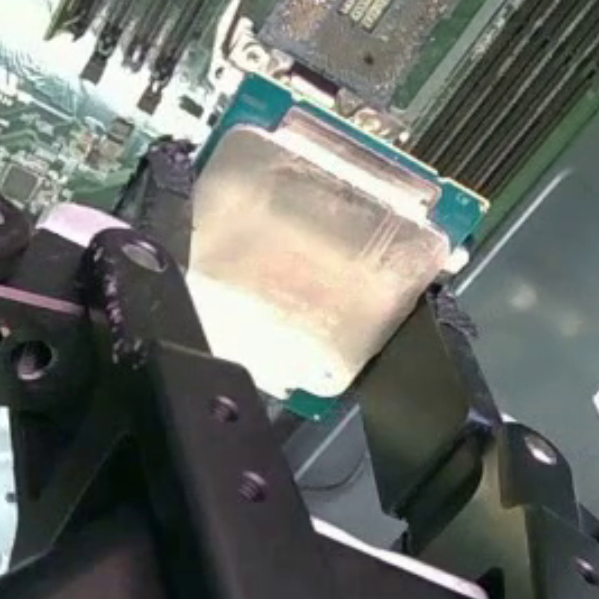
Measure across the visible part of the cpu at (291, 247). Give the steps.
Real size: about 4.2 cm
Edges: (193, 191), (408, 313)
Apparent size = sqrt((408 - 193)^2 + (313 - 191)^2) = 247 px
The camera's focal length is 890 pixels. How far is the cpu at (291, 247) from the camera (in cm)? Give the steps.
Distance = focal length * real size / apparent size = 890 * 4.2 / 247 = 15.1 cm
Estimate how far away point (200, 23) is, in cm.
29.3
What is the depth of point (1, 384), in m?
0.108
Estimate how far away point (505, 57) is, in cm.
29.6
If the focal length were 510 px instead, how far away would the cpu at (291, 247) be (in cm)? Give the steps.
Distance = focal length * real size / apparent size = 510 * 4.2 / 247 = 8.7 cm
